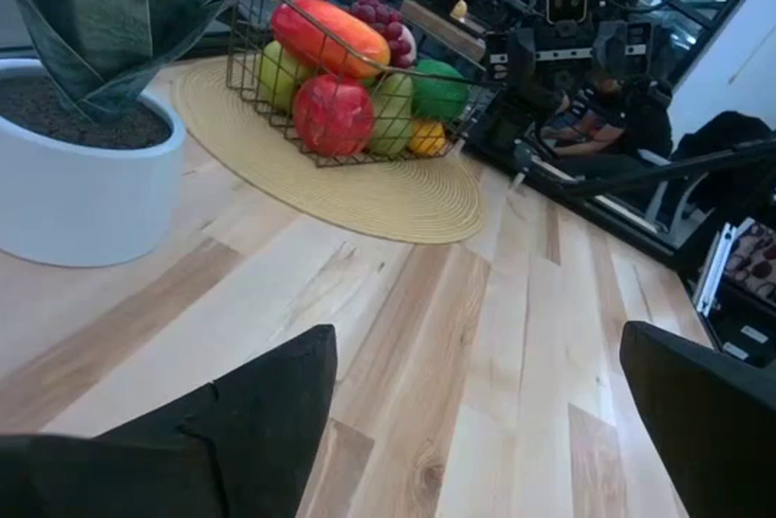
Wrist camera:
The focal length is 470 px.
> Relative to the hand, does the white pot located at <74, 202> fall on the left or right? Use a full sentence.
The white pot located at <74, 202> is positioned to the gripper's left.
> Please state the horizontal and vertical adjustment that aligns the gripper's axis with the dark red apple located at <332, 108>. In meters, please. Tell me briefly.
It's 0.113 m left and 0.043 m up.
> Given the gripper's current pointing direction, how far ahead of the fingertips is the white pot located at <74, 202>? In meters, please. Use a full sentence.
The along-axis distance from the fingertips to the white pot located at <74, 202> works out to 0.131 m.
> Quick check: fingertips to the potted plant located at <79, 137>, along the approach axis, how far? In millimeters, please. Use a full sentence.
Looking down the gripper's axis, the fingertips are behind the potted plant located at <79, 137> by 141 mm.
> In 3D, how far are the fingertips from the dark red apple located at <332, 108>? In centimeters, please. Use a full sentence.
The Euclidean distance from the gripper fingertips to the dark red apple located at <332, 108> is 39.9 cm.
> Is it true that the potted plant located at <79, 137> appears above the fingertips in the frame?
Yes.
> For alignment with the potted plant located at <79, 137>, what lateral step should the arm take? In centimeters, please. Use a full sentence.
Seen from the wrist camera, the potted plant located at <79, 137> is offset from the fingertips by 18.9 cm left.
